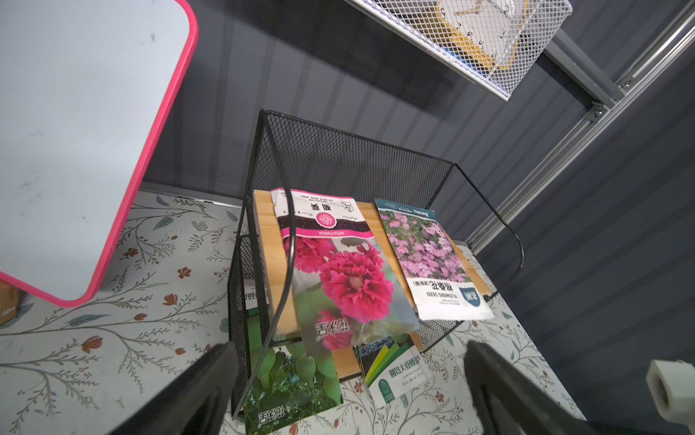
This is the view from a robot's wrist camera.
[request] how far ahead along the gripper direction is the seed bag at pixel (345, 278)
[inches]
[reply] 4.6 inches
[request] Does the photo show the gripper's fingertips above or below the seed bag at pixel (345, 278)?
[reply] below
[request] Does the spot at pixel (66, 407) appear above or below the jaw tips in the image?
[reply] below
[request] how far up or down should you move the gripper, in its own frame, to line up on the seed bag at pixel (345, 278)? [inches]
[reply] down by 2.5 inches
